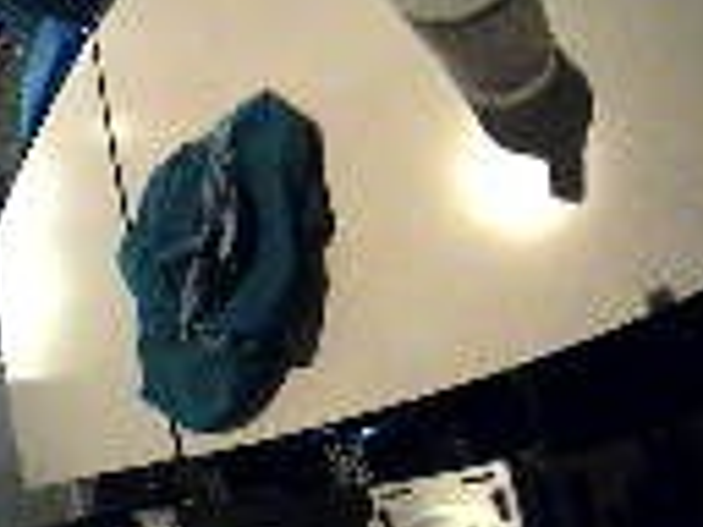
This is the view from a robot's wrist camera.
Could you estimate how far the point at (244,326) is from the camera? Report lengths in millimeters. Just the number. 319
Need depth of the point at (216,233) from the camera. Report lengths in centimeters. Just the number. 36.1
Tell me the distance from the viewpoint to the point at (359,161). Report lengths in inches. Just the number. 14.2
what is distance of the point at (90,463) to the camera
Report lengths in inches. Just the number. 22.2
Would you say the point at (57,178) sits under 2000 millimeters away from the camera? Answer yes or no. yes
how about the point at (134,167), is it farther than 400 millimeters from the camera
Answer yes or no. yes
